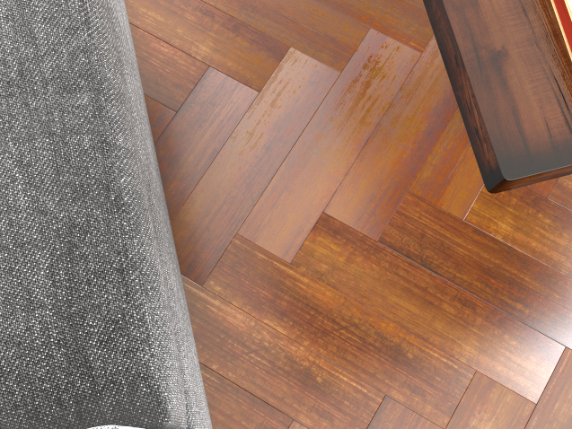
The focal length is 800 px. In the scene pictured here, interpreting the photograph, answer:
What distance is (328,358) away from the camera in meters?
1.60

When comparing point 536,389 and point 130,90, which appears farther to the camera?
point 130,90

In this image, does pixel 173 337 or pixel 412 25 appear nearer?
pixel 173 337

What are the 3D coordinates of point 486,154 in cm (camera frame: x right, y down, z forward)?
(24, -7, 94)

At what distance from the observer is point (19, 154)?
4.51 ft

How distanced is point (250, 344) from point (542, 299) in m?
0.61

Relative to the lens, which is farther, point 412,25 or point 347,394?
point 412,25

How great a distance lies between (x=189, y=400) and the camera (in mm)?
1427

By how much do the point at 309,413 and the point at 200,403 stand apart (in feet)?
0.73

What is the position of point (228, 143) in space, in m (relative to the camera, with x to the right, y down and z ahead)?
(-0.13, -0.16, 1.78)

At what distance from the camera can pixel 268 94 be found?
1.81 meters

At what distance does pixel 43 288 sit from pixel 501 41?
799mm

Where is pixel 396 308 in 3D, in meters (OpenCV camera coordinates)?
(0.23, 0.19, 1.63)

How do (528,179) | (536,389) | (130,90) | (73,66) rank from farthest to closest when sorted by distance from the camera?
(130,90) → (536,389) → (73,66) → (528,179)

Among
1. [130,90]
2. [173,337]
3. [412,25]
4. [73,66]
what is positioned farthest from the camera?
[412,25]

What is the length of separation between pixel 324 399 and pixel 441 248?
1.31 ft

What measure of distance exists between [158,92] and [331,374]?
74 cm

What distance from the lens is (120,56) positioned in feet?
5.46

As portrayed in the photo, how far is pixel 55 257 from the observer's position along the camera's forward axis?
131 centimetres

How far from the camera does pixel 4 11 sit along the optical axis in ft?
4.82

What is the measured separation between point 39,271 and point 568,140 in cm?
84

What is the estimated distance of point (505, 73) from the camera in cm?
95

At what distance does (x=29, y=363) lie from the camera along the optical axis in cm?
126
